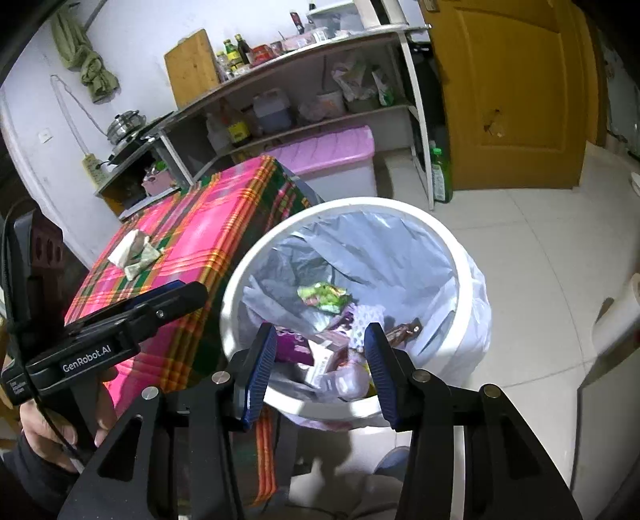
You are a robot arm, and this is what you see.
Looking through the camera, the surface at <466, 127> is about 719 millimetres away.
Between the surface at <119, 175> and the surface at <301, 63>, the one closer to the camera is the surface at <301, 63>.
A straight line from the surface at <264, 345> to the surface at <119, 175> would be 1670 millimetres long.
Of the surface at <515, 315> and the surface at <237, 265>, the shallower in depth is the surface at <237, 265>.
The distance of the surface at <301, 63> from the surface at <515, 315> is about 1366 millimetres.
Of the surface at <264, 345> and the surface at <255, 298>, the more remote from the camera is the surface at <255, 298>.
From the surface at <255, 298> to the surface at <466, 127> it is 986 millimetres.
